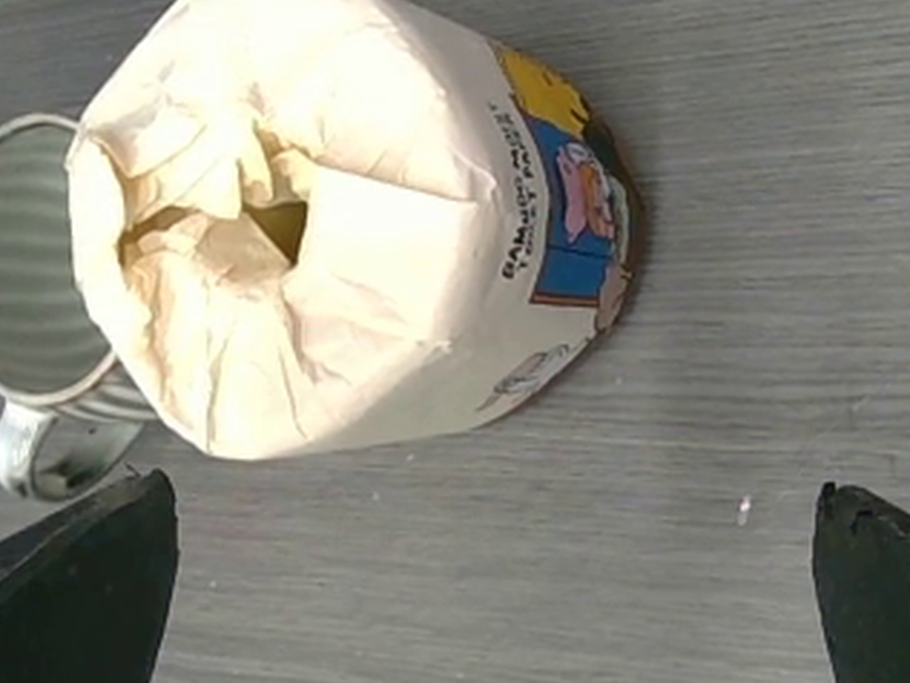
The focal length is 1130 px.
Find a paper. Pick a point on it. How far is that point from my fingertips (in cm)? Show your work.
Where the fingertips would meet: at (485, 507), depth ~ 14.9 cm
Paper: at (351, 216), depth ~ 24.1 cm
Ahead = object depth - fingertip depth = 24.1 - 14.9 = 9.2 cm
Right of the fingertips ~ -3.0 cm
Down from the fingertips ~ -5.1 cm
Straight-line distance = sqrt(ahead**2 + right**2 + down**2) = sqrt(9.2**2 + (-3.0)**2 + (-5.1)**2) = 10.9 cm
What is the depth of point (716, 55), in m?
0.33
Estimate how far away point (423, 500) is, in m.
0.37
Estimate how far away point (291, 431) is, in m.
0.26
